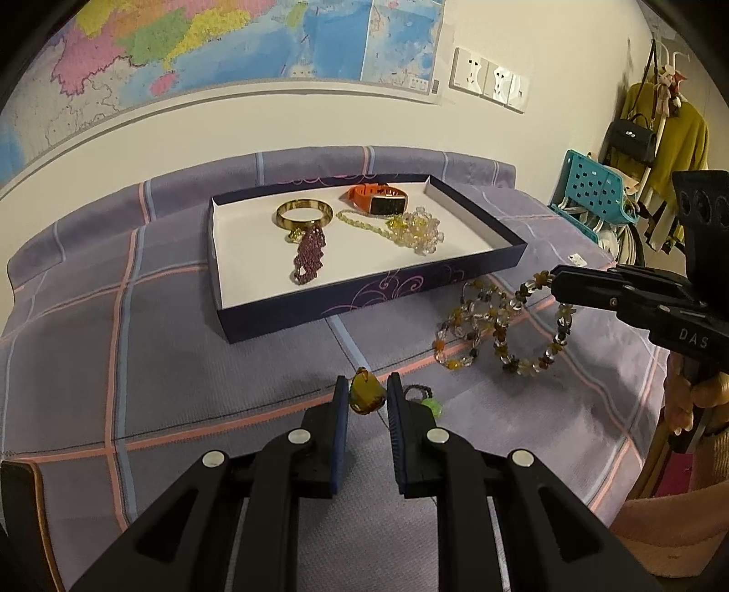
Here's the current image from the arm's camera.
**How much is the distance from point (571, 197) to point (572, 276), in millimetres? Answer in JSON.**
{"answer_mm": 894}

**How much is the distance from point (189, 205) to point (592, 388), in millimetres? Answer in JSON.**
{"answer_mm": 502}

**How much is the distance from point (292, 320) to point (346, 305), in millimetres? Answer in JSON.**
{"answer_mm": 40}

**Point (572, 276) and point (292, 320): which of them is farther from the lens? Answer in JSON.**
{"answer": "point (292, 320)"}

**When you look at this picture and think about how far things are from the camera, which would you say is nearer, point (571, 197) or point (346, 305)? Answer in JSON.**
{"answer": "point (346, 305)"}

